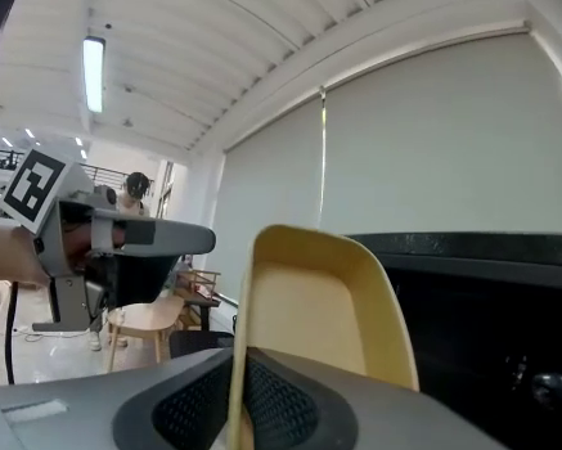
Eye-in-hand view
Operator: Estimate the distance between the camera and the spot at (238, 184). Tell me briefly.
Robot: I'd estimate 7.7 feet.
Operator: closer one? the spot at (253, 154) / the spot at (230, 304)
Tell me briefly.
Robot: That would be the spot at (230, 304).
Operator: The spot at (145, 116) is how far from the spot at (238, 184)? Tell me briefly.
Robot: roughly 6.0 feet
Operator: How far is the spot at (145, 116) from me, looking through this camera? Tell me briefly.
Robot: The camera is 7.6 feet from the spot at (145, 116).
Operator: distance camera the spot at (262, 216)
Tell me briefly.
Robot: It's about 6.3 feet away.
